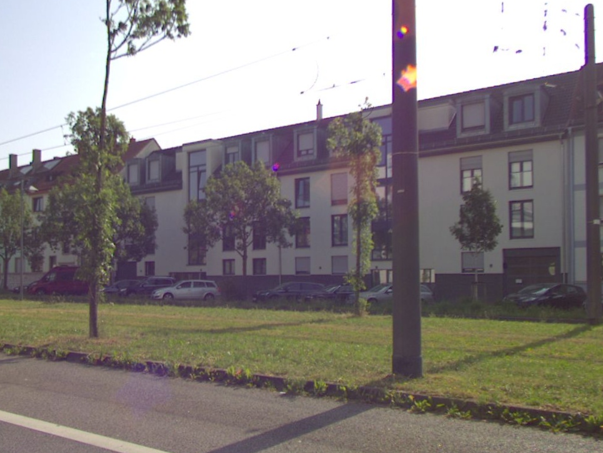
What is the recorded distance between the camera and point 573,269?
37.4 meters

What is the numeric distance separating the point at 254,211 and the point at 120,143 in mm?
9929

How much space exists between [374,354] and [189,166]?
44197 millimetres

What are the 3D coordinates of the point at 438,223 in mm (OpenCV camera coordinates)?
(8186, -143, 41286)

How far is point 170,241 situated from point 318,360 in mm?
44336

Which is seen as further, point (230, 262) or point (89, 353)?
point (230, 262)

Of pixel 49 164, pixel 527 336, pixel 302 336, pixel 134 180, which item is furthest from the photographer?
pixel 49 164

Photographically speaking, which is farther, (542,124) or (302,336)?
(542,124)

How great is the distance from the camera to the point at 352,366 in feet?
28.8

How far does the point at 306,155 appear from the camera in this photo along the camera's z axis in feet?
155

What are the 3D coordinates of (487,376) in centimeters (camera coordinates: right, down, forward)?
(227, 183, 836)

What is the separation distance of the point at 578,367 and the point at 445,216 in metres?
32.4

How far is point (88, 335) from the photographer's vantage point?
12.7 metres

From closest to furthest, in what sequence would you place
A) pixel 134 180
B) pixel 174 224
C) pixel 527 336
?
pixel 527 336
pixel 174 224
pixel 134 180

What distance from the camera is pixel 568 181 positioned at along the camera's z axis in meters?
38.0

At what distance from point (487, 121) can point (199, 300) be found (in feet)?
66.7

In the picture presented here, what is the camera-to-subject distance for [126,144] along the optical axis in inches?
1101

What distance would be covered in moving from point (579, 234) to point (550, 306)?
40.2 ft

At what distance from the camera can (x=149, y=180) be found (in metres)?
54.9

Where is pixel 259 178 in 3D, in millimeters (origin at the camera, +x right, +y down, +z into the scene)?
(-2688, -2861, 38452)

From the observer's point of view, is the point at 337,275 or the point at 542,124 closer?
the point at 542,124

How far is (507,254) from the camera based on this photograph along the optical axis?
129ft

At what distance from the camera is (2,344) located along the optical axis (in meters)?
11.0
